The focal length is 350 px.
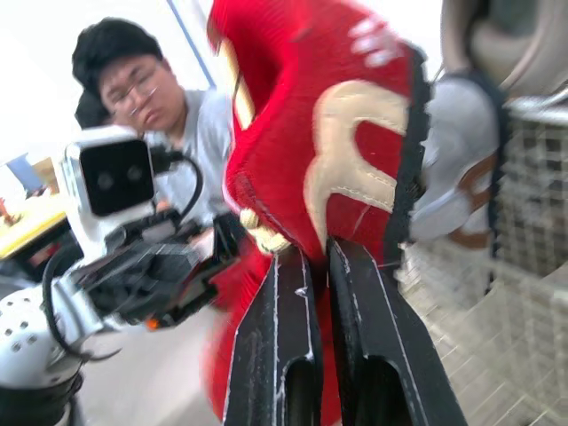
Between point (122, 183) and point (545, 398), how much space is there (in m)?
0.304

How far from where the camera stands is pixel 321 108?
0.093 meters

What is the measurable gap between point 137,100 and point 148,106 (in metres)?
0.029

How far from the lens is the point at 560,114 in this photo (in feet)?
0.537

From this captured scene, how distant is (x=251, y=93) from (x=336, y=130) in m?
0.028

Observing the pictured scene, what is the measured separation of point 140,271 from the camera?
0.136 m

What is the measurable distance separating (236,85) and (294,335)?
7.2cm

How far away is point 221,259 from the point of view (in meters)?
0.214

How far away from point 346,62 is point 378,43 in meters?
0.012

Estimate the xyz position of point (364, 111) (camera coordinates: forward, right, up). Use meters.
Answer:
(0.097, 0.023, 0.029)

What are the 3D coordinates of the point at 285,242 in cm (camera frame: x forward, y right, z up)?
(9.5, 0.0, -0.7)

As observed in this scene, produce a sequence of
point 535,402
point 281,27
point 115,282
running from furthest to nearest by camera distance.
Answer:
point 535,402 → point 115,282 → point 281,27

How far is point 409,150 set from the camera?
0.363 feet

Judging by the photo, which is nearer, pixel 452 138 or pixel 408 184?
pixel 408 184

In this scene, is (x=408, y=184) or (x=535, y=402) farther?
(x=535, y=402)

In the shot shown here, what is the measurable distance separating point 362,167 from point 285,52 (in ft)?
0.123

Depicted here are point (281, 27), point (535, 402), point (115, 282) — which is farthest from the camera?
point (535, 402)

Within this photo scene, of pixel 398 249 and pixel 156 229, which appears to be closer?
pixel 398 249

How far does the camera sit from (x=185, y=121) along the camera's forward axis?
0.899 metres

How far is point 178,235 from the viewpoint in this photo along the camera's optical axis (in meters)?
0.199

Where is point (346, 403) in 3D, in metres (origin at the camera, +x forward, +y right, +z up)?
(0.064, 0.012, -0.035)

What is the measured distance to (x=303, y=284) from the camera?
7.2cm

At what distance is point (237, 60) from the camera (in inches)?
3.86
